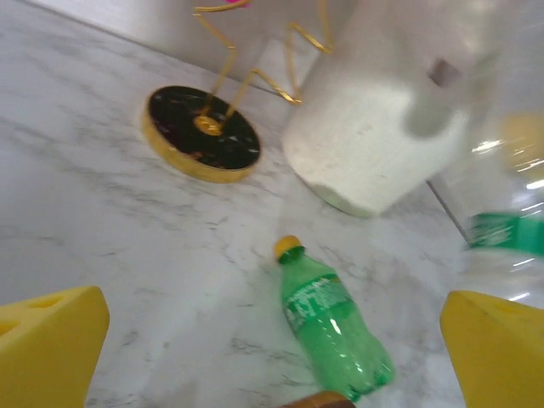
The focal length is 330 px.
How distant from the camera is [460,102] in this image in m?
0.344

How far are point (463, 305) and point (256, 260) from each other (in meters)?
0.274

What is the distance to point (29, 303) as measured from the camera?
8.1 centimetres

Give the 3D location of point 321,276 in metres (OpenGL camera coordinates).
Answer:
(0.046, -0.067, -0.302)

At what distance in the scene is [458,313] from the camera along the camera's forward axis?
0.289 ft

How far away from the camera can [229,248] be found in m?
0.340

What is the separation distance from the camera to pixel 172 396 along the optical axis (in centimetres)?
23.2

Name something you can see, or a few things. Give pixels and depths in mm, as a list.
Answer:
- green bottle [336, 327]: 278 mm

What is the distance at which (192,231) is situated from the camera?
330 millimetres

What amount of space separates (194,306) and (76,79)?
11.60 inches

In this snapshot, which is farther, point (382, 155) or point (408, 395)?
point (382, 155)

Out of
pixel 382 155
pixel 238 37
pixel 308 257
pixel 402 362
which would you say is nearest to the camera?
pixel 308 257

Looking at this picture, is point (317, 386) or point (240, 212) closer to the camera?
point (317, 386)

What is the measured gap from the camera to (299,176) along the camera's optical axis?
19.20 inches

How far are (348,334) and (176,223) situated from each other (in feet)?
0.619

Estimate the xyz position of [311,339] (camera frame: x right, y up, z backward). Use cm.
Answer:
(3.4, -11.6, -28.1)

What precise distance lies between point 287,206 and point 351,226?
110 mm

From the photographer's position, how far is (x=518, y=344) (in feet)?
0.222
